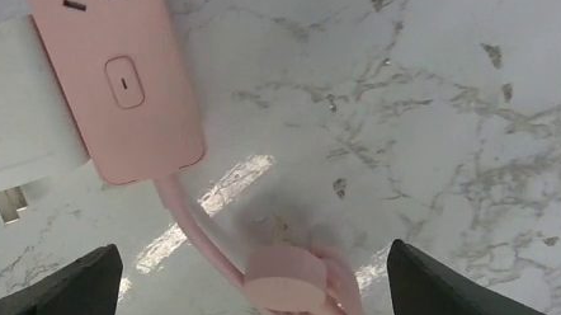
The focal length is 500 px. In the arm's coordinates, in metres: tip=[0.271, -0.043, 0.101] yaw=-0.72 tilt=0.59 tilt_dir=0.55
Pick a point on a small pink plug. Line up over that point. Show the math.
Small pink plug: pixel (284, 277)
Going straight down, the gripper lands at: (218, 180)
Error right in the image ~ 0.022 m
Error up in the image ~ -0.031 m
Image right, in the arm's axes = (cos(yaw), sin(yaw)) = (cos(-0.72), sin(-0.72)) = (0.752, -0.659)
Image up, in the arm's axes = (-sin(yaw), cos(yaw)) = (0.659, 0.752)
Move = error right * image right + error up * image up = 0.022 * (0.752, -0.659) + (-0.031) * (0.659, 0.752) = (-0.004, -0.038) m
Goal = tip + move = (0.271, -0.043) + (-0.004, -0.038) = (0.267, -0.081) m
Distance to move = sqrt((-0.004)**2 + (-0.038)**2) = 0.038 m
Lined up before the move (within 0.02 m)? 0.038 >= 0.02, so no
